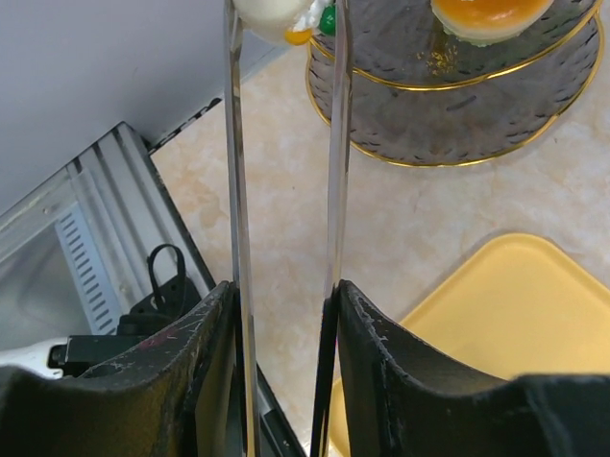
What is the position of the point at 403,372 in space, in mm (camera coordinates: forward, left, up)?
(72, -17, -25)

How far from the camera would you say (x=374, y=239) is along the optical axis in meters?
0.357

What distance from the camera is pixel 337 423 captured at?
315 mm

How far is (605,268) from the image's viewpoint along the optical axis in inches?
11.85

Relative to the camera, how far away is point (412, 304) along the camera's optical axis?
332 mm

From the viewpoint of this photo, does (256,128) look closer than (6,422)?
No

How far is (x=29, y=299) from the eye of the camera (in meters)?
0.446

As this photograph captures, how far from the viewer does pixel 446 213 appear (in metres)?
0.345

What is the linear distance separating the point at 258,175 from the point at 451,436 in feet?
1.228

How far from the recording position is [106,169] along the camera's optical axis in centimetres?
46.8

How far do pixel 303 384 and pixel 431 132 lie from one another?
9.51 inches

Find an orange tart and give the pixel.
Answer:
[484,12]

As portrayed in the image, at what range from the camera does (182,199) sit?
427mm

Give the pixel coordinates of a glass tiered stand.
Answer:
(459, 119)

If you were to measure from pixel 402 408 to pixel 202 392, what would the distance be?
4.1cm

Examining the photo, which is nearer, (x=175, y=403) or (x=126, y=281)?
(x=175, y=403)

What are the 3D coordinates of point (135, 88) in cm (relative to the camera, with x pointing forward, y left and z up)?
(45.6, 18.7, 15.4)

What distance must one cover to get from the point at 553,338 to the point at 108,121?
1.586ft

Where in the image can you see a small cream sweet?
(273, 12)
